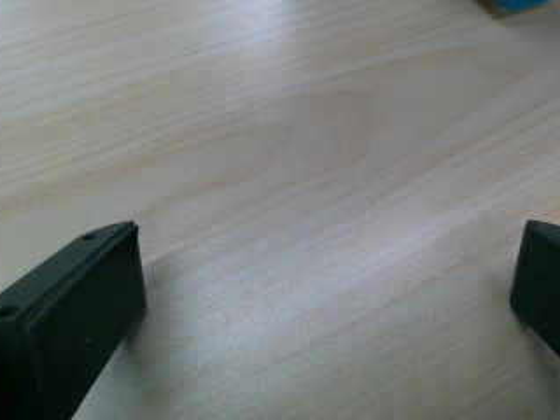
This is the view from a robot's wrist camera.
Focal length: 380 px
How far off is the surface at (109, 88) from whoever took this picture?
approximately 128mm
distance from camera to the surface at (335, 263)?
approximately 99mm
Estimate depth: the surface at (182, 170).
approximately 113mm
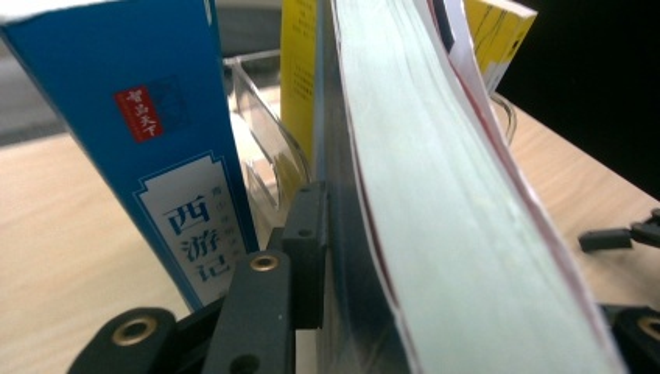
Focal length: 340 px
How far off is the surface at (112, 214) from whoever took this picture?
approximately 309mm
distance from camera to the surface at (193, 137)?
approximately 76mm
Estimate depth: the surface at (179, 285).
approximately 106mm
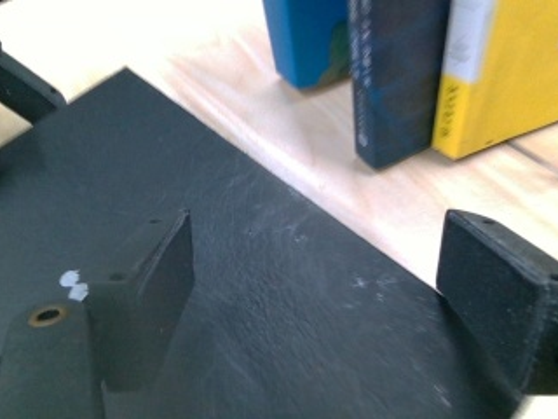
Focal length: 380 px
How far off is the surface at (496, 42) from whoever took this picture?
approximately 130mm
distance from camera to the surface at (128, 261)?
approximately 69mm
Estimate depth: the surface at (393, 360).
approximately 92mm
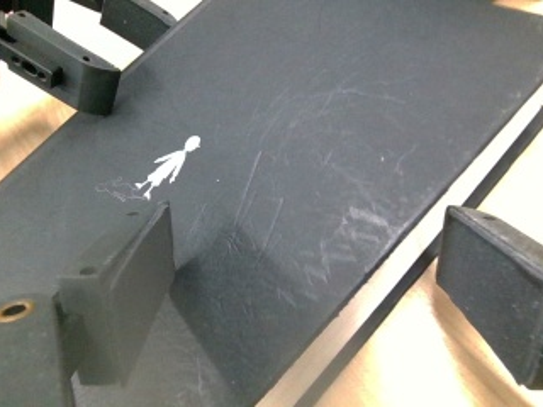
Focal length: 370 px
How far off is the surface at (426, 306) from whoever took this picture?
approximately 112mm
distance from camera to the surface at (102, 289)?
approximately 64mm
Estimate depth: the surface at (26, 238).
approximately 132mm
